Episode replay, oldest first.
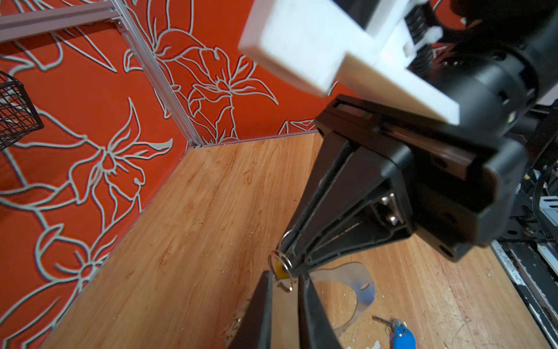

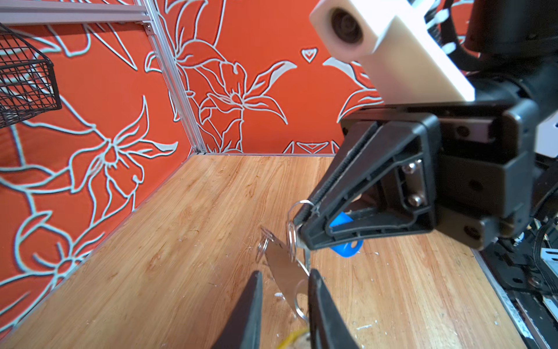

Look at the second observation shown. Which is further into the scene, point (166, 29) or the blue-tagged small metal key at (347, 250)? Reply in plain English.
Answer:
Between point (166, 29) and the blue-tagged small metal key at (347, 250), the greater distance from the camera belongs to point (166, 29).
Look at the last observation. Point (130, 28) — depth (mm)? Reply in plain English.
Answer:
Point (130, 28) sits 510 mm from the camera.
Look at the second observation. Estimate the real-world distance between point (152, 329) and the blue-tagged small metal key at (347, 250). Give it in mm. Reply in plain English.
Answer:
The 3D distance between point (152, 329) and the blue-tagged small metal key at (347, 250) comes to 332 mm.
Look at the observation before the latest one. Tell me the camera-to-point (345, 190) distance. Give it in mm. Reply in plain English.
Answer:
The range from the camera to point (345, 190) is 97 mm.
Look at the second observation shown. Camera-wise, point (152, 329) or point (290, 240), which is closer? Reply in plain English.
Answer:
Of the two, point (152, 329) and point (290, 240), the one nearest the camera is point (290, 240).
